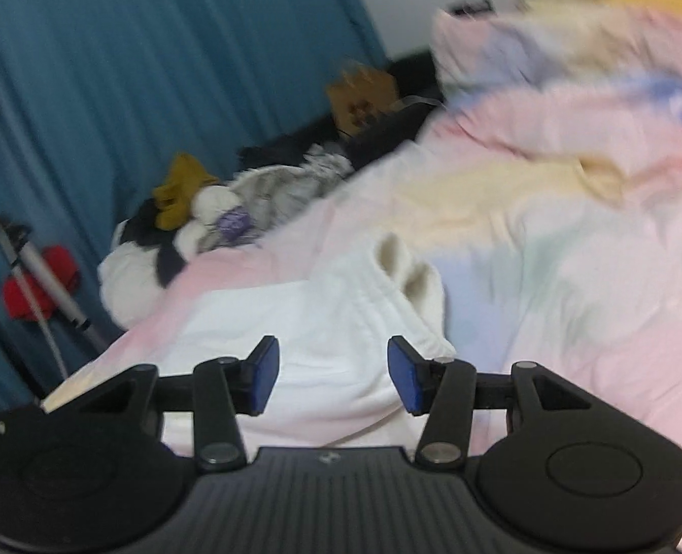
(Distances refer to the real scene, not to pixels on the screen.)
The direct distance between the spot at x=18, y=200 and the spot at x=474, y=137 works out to 1.77 m.
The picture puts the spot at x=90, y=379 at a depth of 0.57 m.
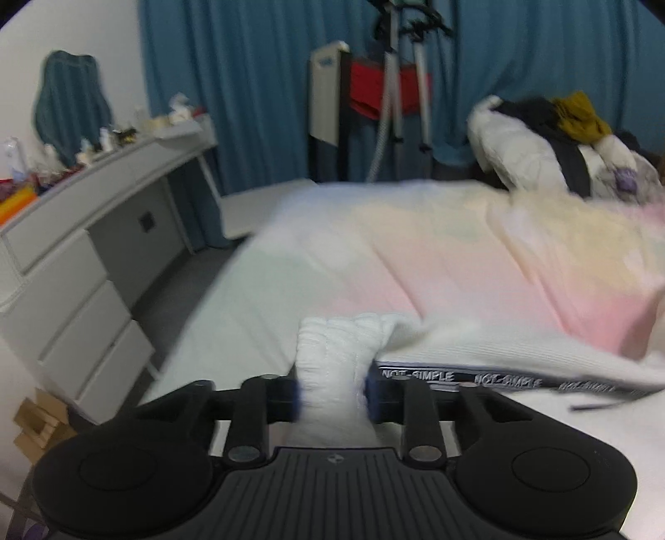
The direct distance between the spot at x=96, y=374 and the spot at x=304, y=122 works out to 1.39 m.
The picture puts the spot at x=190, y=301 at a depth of 1.43 m.
